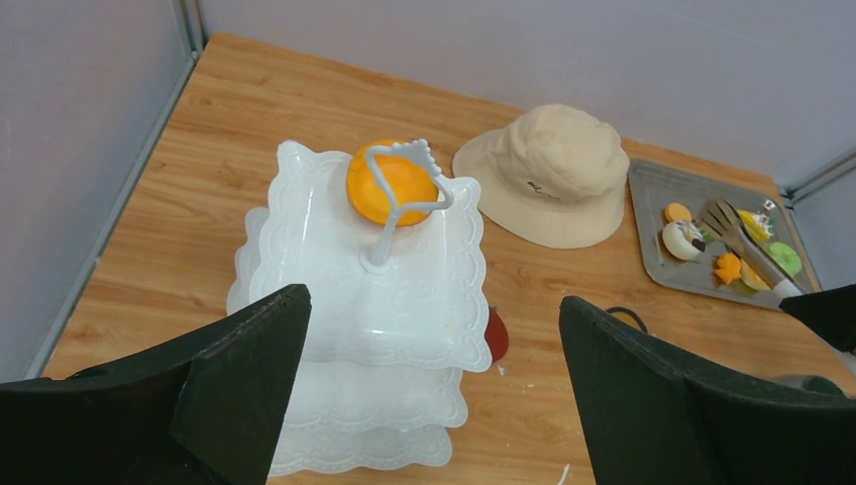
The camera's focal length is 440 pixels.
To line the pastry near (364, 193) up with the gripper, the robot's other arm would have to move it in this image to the right.
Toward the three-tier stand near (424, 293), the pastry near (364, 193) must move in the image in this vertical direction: down.
